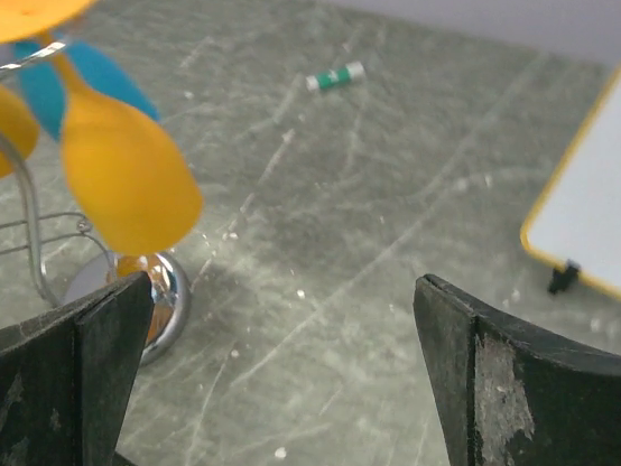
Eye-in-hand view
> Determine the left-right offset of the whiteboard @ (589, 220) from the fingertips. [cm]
28.9 centimeters right.
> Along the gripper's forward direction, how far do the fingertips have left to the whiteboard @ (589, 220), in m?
0.201 meters.
